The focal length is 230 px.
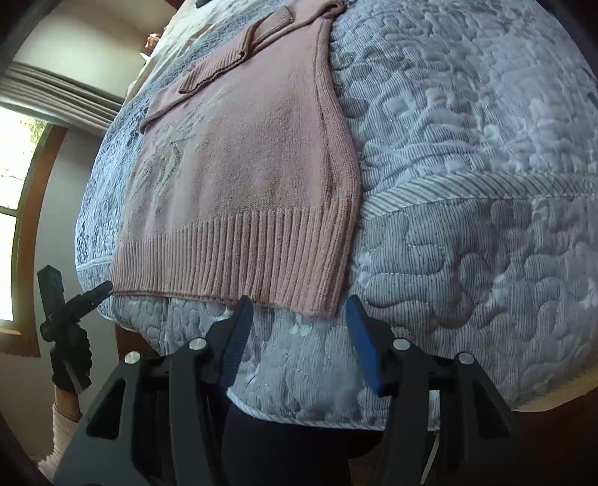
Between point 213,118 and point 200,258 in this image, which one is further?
point 213,118

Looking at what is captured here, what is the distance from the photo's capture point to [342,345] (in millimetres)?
136

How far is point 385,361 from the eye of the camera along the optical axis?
7.1 cm

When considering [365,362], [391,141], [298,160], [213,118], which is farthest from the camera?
[213,118]

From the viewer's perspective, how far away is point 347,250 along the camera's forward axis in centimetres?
14.9

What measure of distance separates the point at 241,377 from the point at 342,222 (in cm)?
16.4

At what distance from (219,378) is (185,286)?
0.634 feet

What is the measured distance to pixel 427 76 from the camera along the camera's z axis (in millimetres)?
124

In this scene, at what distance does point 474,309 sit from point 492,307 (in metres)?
0.011

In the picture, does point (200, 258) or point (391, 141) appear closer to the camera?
point (391, 141)

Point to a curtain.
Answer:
[68, 98]

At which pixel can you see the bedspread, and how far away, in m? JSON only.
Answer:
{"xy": [467, 168], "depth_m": 0.106}

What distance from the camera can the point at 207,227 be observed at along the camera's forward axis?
0.712 feet

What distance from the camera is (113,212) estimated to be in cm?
39.8

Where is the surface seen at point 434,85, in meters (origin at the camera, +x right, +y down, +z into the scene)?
(0.104, -0.123, 0.121)

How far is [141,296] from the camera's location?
11.00 inches

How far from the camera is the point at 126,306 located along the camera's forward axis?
30.5cm

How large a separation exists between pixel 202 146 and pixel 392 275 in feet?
0.837

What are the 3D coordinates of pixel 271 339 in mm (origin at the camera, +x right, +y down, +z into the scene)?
(-22, 76, 174)
